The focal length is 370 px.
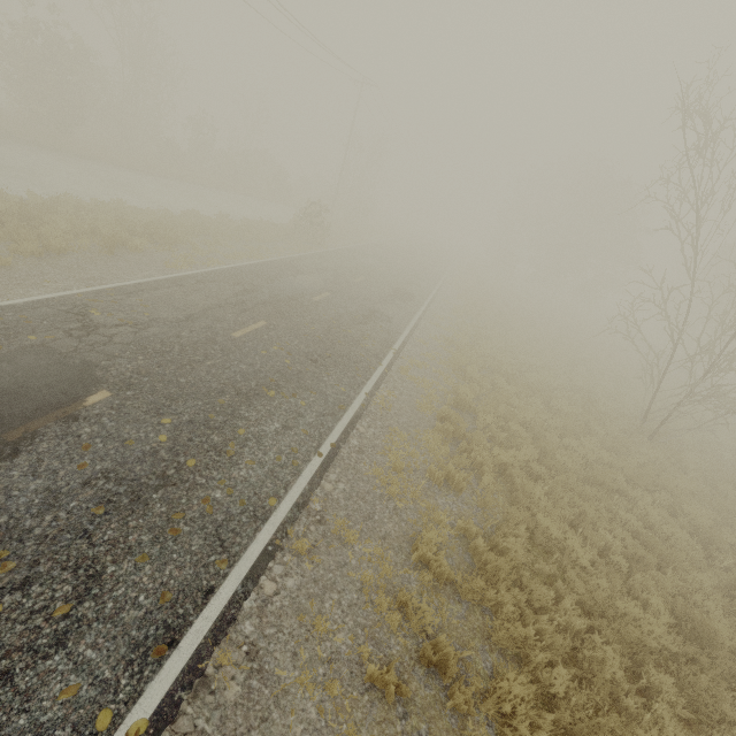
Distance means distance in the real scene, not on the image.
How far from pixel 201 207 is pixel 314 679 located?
1032 inches

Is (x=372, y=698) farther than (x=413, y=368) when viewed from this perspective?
No

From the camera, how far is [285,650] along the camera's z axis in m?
4.23

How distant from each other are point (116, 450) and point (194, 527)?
1.74 metres

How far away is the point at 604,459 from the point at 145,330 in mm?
12875

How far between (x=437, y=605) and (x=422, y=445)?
3741mm

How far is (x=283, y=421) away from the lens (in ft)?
24.1

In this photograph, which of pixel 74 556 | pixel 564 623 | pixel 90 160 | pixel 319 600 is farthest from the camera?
pixel 90 160

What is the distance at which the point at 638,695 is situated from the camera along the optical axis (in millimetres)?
5473

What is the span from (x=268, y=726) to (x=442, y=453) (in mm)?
5872

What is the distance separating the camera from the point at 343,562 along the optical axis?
17.8 ft

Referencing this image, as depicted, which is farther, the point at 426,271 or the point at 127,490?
the point at 426,271

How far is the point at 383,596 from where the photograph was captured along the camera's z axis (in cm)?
500

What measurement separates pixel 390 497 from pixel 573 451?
7.38 m

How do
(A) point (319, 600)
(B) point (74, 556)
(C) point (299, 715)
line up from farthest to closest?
(A) point (319, 600) → (B) point (74, 556) → (C) point (299, 715)

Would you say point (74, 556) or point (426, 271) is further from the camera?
point (426, 271)

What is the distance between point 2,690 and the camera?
3.09 m

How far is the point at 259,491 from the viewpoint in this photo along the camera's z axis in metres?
5.75

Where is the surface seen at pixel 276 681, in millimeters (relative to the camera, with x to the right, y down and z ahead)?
(-984, 3371, 3959)

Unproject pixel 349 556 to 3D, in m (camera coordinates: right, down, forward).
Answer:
(-0.29, 2.84, 5.55)

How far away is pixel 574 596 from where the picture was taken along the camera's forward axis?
6262mm

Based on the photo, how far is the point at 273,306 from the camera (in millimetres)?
12070

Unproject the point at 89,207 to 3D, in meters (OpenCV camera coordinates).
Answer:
(-11.04, -6.35, 14.57)
